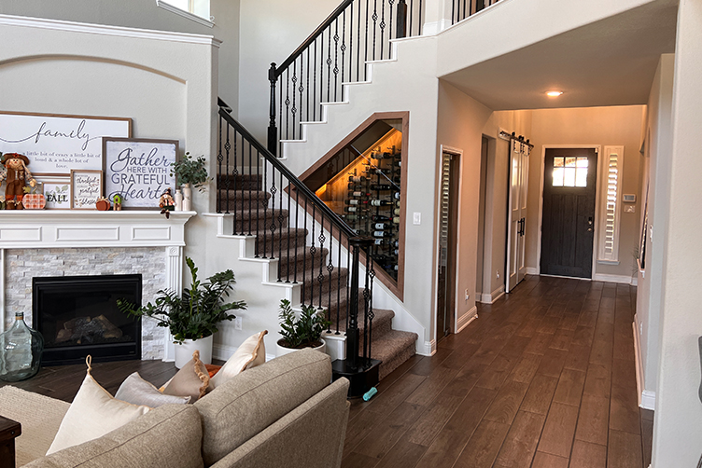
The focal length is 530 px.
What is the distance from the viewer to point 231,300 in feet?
15.1

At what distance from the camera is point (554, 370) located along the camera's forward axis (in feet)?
15.1

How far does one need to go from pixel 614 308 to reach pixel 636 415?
11.9ft

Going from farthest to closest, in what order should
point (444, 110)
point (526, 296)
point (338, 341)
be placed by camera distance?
point (526, 296), point (444, 110), point (338, 341)

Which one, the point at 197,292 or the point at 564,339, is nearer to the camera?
the point at 197,292

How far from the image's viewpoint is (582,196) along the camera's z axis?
29.7 feet

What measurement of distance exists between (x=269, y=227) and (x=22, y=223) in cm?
211

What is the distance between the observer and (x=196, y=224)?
15.2ft

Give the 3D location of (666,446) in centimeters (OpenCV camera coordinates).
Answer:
(156, 105, 262)

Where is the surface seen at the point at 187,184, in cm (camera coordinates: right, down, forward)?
(-139, -42, 449)

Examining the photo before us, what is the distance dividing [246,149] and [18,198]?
3.18m

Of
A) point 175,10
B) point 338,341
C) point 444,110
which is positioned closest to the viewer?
point 338,341

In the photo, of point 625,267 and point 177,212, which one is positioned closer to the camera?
point 177,212

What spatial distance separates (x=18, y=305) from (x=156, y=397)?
3.07 meters

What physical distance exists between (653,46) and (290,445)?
3.39 m

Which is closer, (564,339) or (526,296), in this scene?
(564,339)

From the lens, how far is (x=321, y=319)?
160 inches

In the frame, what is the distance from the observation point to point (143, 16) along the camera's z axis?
592 cm

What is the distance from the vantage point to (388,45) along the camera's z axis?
6641 mm

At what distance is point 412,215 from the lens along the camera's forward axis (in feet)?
16.4

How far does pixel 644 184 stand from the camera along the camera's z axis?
5.57 m

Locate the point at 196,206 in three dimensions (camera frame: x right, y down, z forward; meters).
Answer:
(-1.35, -0.24, 4.63)

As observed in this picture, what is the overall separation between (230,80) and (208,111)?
8.97 feet
